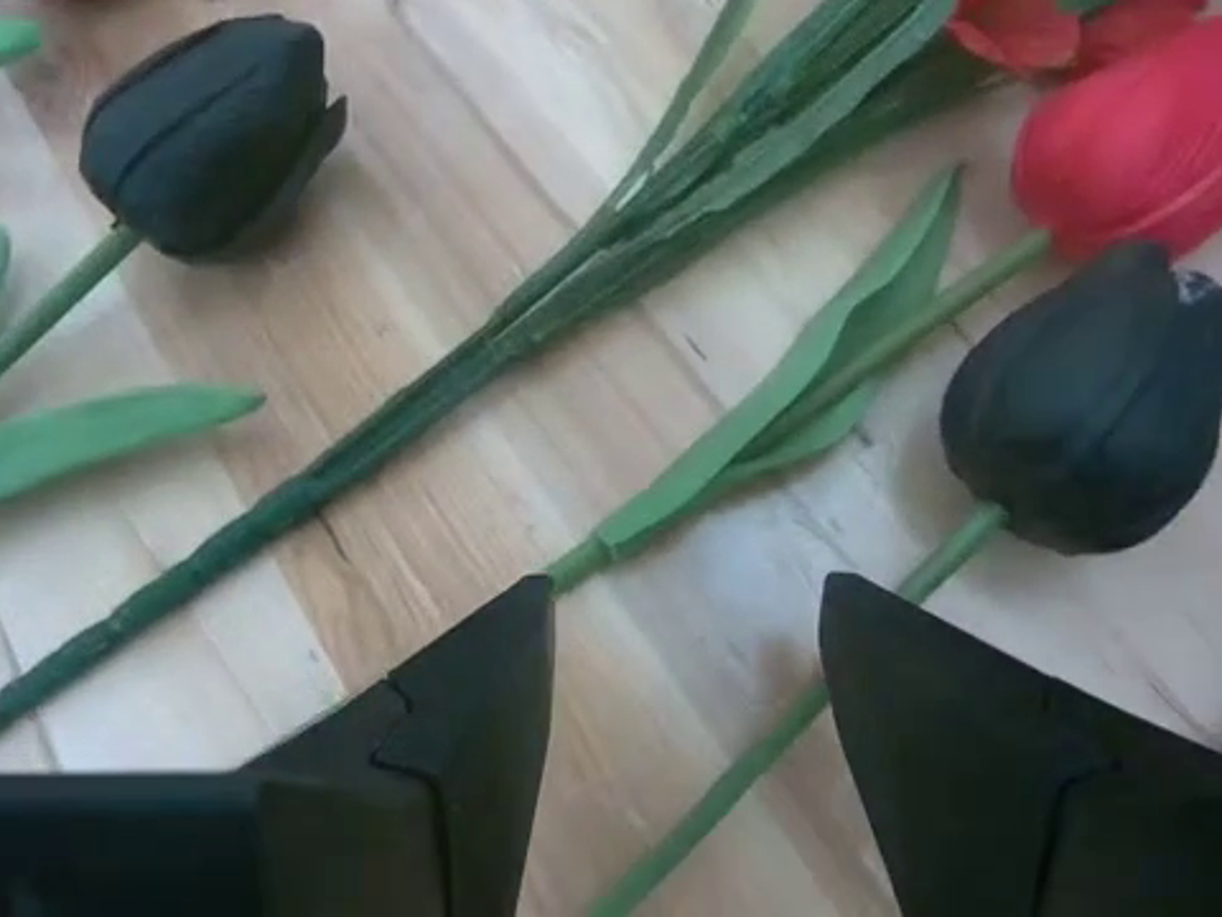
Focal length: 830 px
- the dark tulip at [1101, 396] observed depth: 10.8 centimeters
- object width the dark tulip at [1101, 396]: 4.2 centimeters
